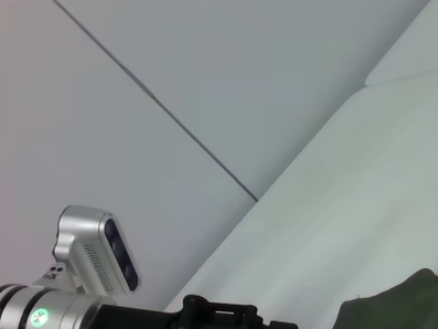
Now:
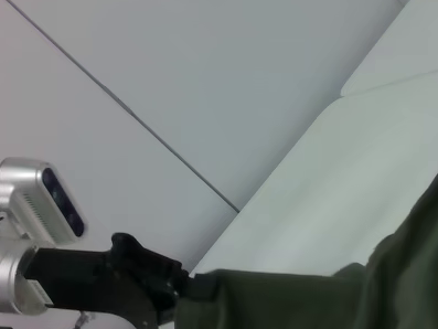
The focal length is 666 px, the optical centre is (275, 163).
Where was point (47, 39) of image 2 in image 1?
[71, 19]
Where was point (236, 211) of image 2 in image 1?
[255, 200]
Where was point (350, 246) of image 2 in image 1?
[372, 241]
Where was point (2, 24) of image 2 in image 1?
[26, 3]
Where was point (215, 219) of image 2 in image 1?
[232, 208]
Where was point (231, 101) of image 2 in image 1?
[253, 87]
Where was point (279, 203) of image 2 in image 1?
[299, 193]
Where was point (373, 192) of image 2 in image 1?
[397, 186]
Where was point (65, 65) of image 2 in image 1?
[88, 46]
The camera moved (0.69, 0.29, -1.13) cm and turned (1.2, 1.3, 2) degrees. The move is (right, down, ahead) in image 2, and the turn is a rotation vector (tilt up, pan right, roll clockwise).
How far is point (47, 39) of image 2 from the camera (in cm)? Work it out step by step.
In image 1: (71, 19)
Lens distortion: small
With the camera's turn undone = (71, 19) rotated by (-1.2, -1.3, -2) degrees = (51, 40)
Disparity in x = 51 - 47 = 4 px, too small to triangulate
Estimated depth ≈ 79.3 cm
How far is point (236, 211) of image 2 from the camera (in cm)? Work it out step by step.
In image 1: (255, 200)
Lens distortion: small
With the camera's turn undone = (255, 200) rotated by (-1.2, -1.3, -2) degrees = (241, 215)
Disparity in x = 241 - 236 = 5 px, too small to triangulate
Estimated depth ≈ 88.4 cm
